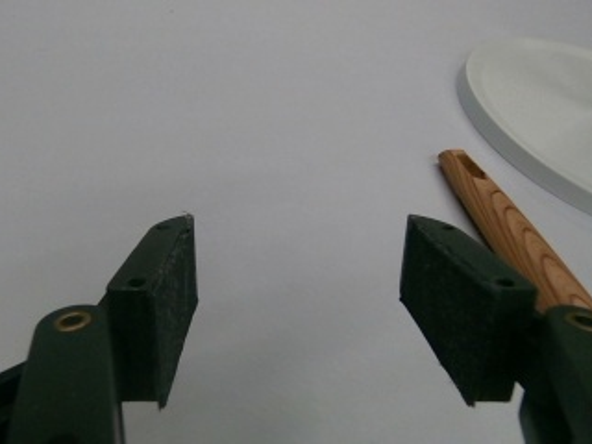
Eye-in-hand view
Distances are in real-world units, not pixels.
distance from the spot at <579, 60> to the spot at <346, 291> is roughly 321 mm
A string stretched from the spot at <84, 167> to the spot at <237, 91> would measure 106 mm.
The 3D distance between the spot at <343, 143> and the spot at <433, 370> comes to 131 mm.
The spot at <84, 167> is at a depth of 184 mm.
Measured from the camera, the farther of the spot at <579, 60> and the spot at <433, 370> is the spot at <579, 60>.
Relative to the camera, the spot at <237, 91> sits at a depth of 248 mm.
